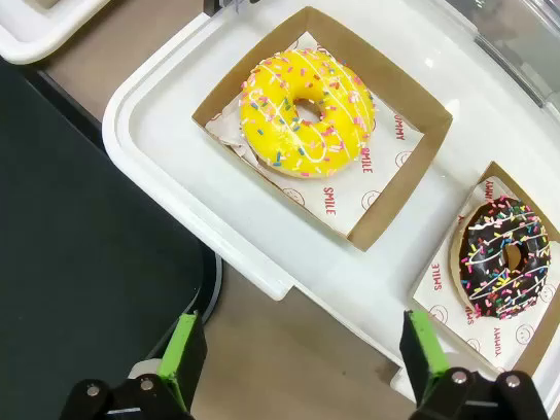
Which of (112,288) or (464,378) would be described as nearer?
(464,378)

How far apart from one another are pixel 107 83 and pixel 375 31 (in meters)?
0.233

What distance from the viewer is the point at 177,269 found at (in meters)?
0.248

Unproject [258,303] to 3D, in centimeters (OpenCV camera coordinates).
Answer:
(-1.5, 6.5, 25.2)

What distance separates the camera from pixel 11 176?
0.241 meters

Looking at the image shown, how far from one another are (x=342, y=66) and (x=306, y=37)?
1.98 inches

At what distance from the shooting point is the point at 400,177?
26.1 cm

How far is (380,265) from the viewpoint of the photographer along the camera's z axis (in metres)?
0.263

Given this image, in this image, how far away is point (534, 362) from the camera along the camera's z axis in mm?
240

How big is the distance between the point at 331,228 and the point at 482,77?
0.221 metres

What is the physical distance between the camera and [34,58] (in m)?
0.234

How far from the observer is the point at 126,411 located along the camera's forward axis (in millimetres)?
83

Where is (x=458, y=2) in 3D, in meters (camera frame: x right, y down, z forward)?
(0.165, -0.193, 0.279)

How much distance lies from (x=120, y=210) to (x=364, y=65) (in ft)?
0.697

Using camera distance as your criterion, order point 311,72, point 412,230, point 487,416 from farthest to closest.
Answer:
point 412,230 > point 311,72 > point 487,416

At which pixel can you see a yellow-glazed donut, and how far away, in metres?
[308,111], 0.259 metres

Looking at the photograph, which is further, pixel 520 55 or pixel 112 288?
pixel 520 55

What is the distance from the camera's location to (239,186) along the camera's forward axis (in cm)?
25.9
